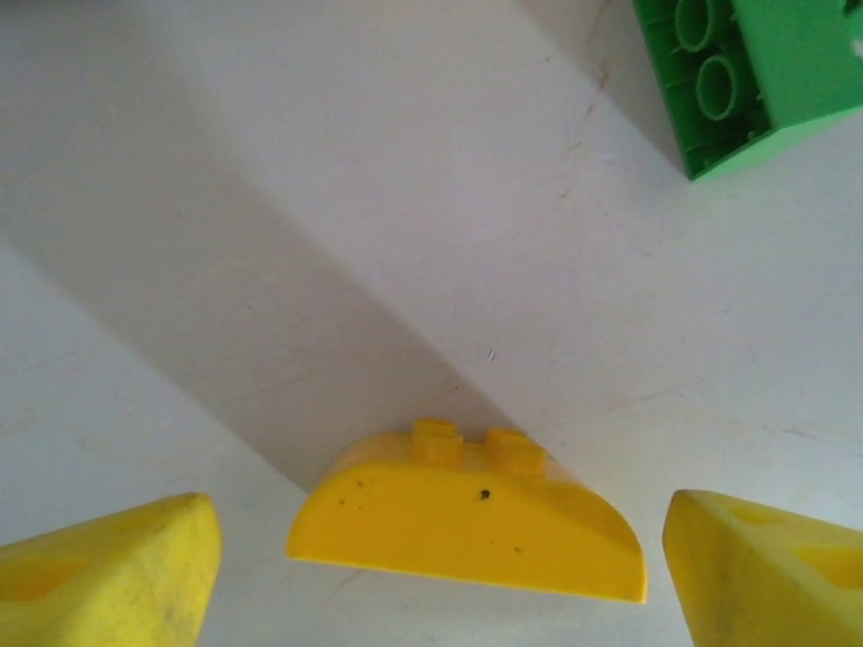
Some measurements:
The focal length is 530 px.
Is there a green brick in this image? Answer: yep
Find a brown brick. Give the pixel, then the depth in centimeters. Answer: I can't find the brown brick in this picture.
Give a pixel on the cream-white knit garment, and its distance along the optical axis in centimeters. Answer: I don't see a cream-white knit garment.
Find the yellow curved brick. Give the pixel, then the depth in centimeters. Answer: <467, 520>, 9cm
